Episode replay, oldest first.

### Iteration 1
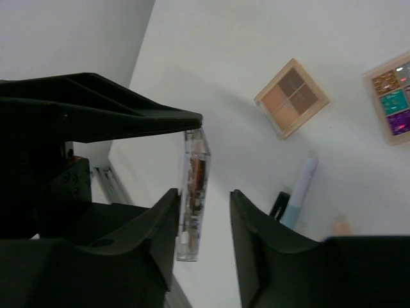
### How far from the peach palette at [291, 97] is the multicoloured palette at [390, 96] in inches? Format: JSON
{"result_in": 3.8}

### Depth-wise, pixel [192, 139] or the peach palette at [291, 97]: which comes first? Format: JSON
{"result": "pixel [192, 139]"}


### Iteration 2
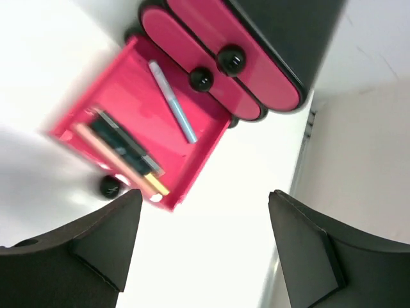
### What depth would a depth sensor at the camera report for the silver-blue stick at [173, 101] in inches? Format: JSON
{"result_in": 14.2}

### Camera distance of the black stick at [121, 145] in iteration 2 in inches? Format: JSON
{"result_in": 12.4}

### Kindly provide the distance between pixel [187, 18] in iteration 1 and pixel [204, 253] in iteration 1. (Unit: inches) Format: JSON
{"result_in": 16.0}

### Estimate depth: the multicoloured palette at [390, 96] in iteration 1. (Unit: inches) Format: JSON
{"result_in": 8.6}

